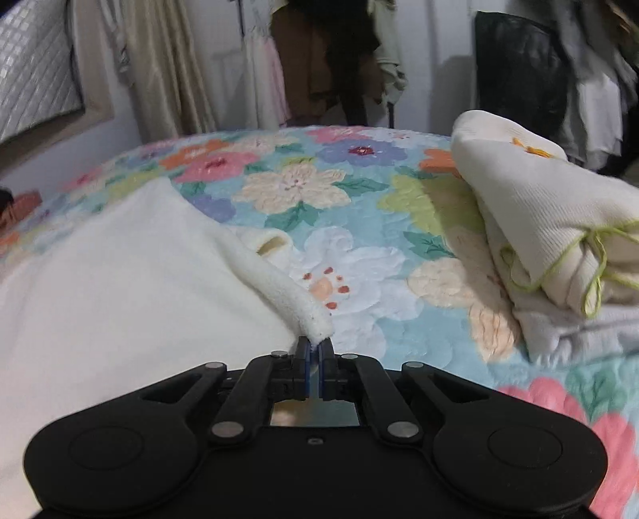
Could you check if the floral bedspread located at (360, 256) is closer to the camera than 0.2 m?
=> No
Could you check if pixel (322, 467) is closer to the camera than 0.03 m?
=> No
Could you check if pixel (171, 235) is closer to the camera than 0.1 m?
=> No
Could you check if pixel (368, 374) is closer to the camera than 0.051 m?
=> No
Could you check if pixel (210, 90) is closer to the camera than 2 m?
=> Yes
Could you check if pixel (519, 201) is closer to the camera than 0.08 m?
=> No
